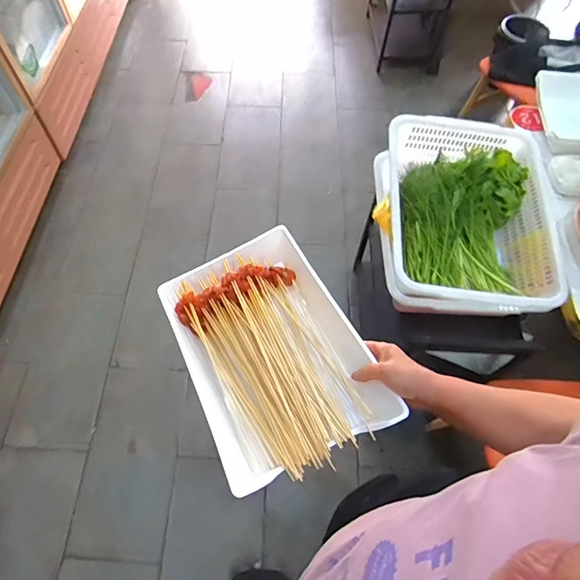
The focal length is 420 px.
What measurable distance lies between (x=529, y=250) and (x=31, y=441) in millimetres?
1510

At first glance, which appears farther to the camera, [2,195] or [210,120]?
[210,120]

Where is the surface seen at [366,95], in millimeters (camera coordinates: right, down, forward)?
(362, -936, 2056)

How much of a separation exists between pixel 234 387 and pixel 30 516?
3.471 feet

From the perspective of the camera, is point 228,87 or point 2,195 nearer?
point 2,195

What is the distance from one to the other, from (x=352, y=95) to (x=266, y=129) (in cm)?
45.1

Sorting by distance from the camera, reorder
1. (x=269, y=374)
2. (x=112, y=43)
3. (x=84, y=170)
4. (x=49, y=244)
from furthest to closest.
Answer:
(x=112, y=43) > (x=84, y=170) > (x=49, y=244) > (x=269, y=374)

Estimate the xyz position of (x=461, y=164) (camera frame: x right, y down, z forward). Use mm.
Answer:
(414, -305, 1053)

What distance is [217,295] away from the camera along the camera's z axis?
69.1cm

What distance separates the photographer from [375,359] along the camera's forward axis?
62.1 centimetres

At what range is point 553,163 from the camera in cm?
99.7

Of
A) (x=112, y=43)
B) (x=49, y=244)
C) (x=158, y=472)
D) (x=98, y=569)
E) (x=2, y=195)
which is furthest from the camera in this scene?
(x=112, y=43)

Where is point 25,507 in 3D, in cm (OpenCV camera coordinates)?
(-80.5, 66.1, 123.6)

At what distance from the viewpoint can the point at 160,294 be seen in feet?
2.400

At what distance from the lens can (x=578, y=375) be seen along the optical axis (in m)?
1.352

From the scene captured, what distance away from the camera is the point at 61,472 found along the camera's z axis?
1293mm

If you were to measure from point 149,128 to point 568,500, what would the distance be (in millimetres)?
2096

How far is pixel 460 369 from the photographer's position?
1.181 metres

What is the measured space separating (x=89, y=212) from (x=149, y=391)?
2.794 feet

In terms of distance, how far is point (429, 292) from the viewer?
873 mm

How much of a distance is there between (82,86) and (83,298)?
1009 millimetres

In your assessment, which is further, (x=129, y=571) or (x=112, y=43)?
(x=112, y=43)

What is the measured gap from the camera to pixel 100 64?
1.960 m
